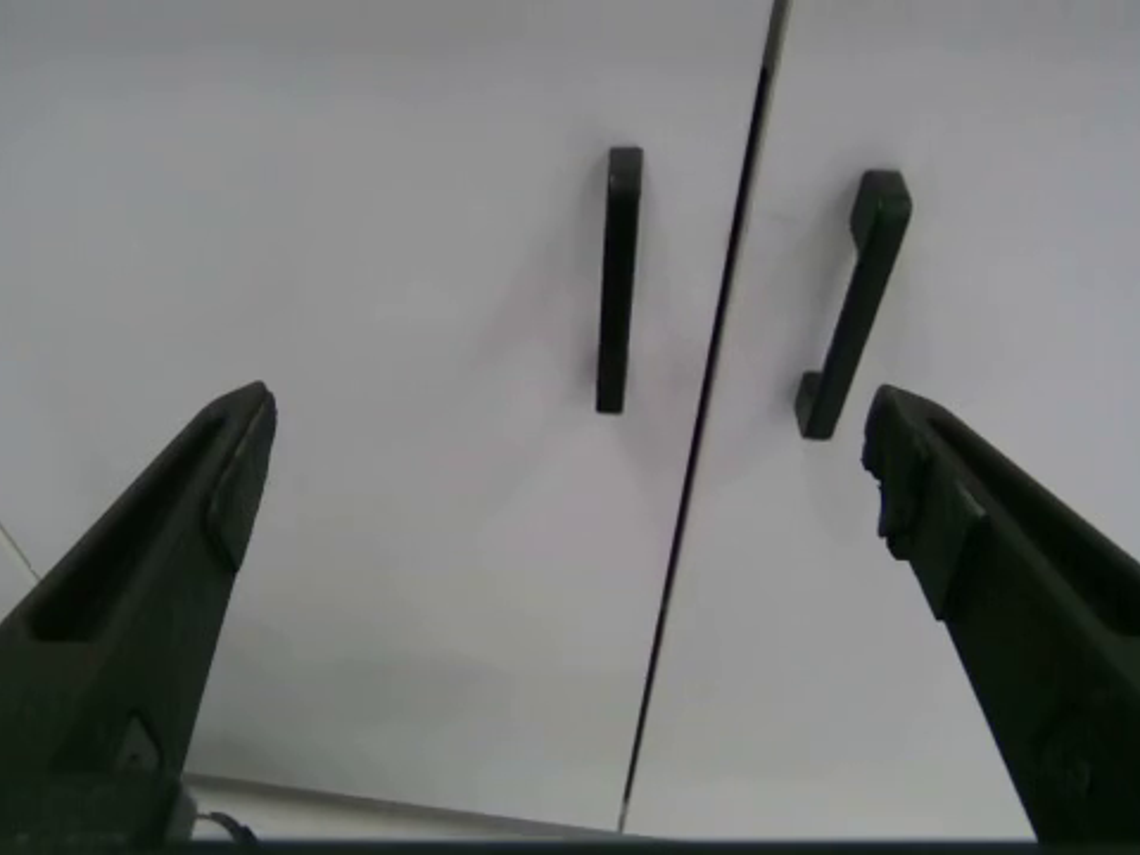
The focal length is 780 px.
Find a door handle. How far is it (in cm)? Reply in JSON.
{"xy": [882, 205], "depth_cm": 23.2}
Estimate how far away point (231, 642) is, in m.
0.494
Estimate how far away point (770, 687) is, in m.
0.431
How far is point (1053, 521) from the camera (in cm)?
8.9
